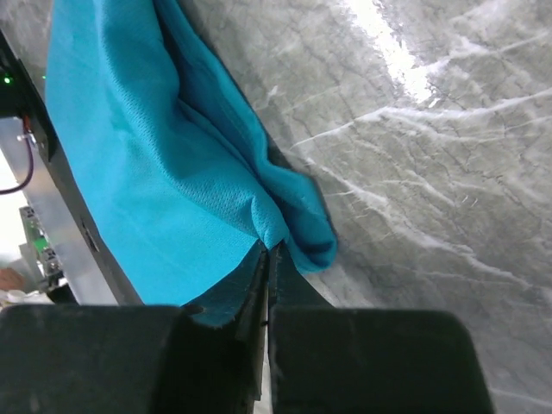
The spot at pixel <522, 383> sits 11 centimeters from the camera.
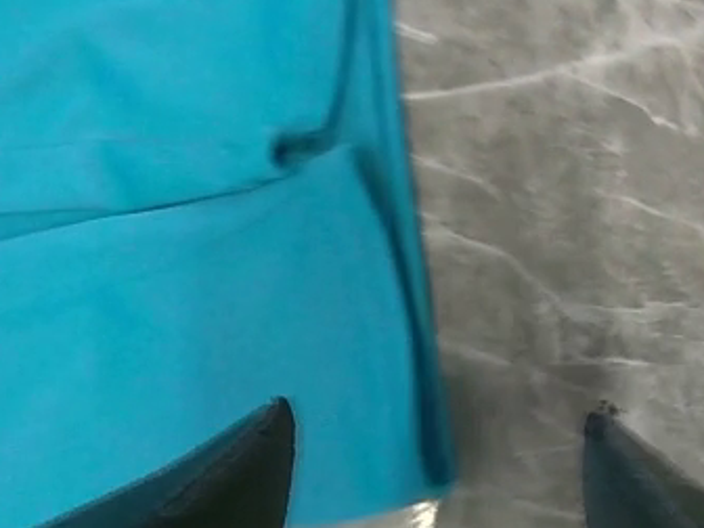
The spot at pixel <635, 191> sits 22 centimeters from the camera.
